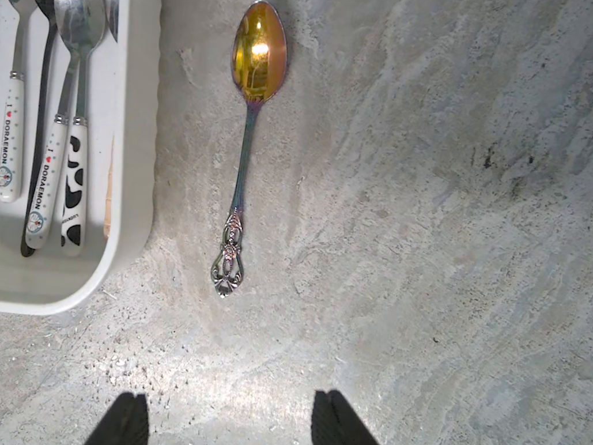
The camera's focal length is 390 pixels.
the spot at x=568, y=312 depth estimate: 0.232 m
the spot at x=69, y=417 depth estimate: 0.251 m
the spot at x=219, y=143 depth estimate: 0.236 m
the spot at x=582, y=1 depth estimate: 0.225 m
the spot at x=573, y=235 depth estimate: 0.230 m
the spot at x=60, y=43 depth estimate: 0.236 m
